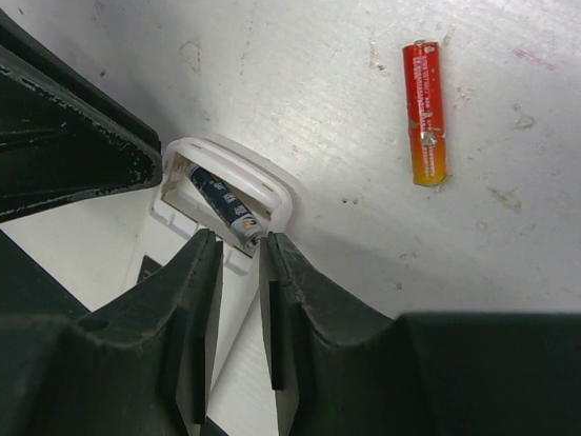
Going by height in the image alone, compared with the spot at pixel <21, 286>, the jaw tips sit higher.
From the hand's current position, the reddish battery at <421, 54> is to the right.
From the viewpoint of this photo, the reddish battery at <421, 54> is 5.2 in away.
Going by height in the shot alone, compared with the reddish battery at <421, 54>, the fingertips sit lower.
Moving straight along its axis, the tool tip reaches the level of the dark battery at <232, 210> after 0.6 in.
